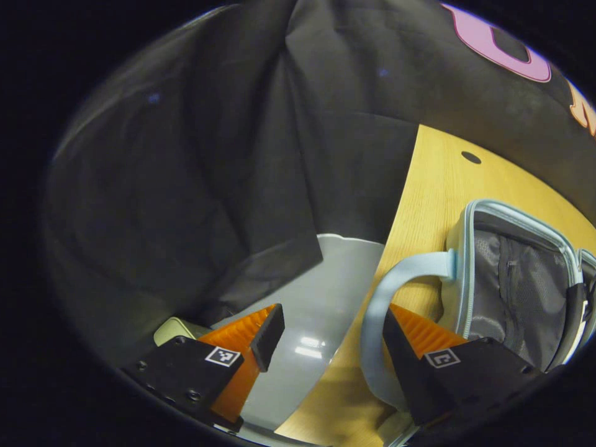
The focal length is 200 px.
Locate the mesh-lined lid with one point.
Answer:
[514,292]

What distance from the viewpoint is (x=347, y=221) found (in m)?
0.880

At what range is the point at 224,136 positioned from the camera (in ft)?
1.288

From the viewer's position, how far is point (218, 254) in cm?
56.7

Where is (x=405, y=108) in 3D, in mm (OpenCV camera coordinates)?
(270, -363, 395)

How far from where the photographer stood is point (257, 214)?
620 mm

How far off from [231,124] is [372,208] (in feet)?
2.033

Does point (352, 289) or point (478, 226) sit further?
point (352, 289)

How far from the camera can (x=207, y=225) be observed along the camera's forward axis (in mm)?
489

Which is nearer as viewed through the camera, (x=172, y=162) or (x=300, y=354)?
(x=172, y=162)

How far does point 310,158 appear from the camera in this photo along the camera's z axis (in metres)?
0.625

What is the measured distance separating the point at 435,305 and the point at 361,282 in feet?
2.393

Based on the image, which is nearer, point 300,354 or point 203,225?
point 203,225

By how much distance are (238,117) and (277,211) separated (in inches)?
14.56

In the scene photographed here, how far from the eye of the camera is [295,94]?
1.449 ft

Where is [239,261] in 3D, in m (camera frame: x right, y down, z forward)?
(-0.210, 0.149, 0.668)

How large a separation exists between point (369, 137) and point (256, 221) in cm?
45.9

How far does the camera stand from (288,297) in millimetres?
807
